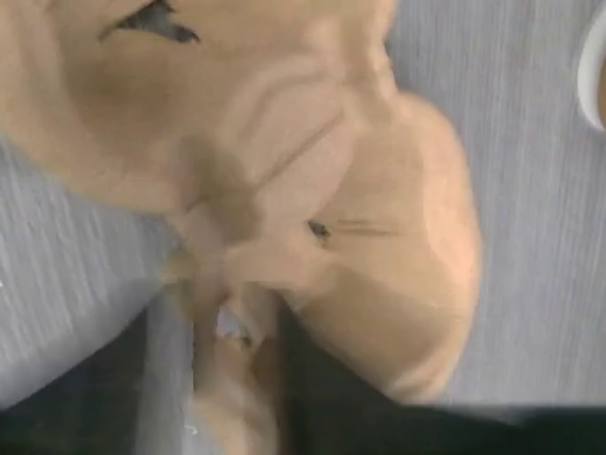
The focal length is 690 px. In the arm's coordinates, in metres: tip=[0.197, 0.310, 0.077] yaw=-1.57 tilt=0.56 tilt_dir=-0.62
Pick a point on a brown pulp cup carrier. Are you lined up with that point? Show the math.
Brown pulp cup carrier: at (190, 28)
Going straight down, the gripper lands at: (216, 303)
Gap right in the picture ≈ 0.005 m (as if seen from straight overhead; perspective puts the point's pixel left of the landing spot)
Gap up in the picture ≈ 0.054 m
Picture right, in the arm's axes = (cos(yaw), sin(yaw)) = (cos(-1.57), sin(-1.57)) = (0.001, -1.000)
Picture up, in the arm's axes = (-sin(yaw), cos(yaw)) = (1.000, 0.001)
Move = gap right * picture right + gap up * picture up = 0.005 * (0.001, -1.000) + 0.054 * (1.000, 0.001) = (0.054, -0.005) m
Goal = tip + move = (0.197, 0.310) + (0.054, -0.005) = (0.251, 0.305) m
Length of the move = sqrt(0.054^2 + (-0.005)^2) = 0.054 m
Lined up (within 0.02 m)? 0.054 >= 0.02, so no
